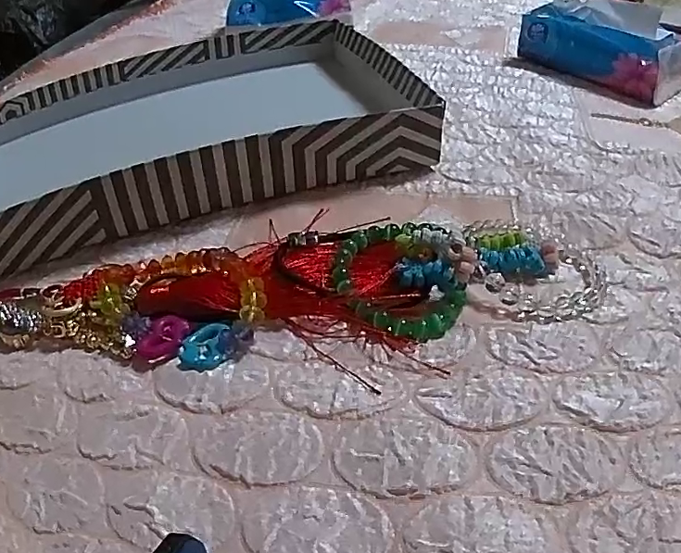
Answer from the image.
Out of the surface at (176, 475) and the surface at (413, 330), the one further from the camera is the surface at (413, 330).
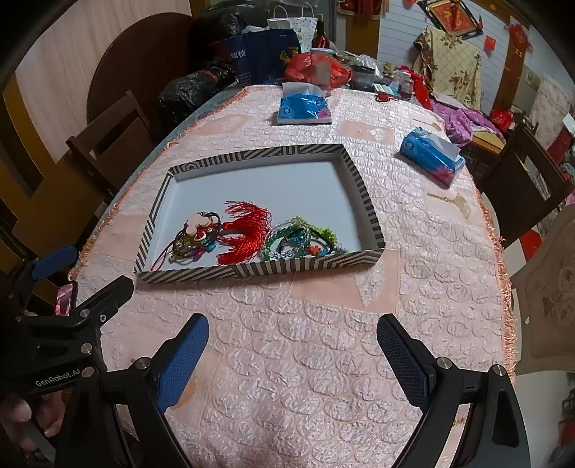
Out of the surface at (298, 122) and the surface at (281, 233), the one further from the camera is the surface at (298, 122).
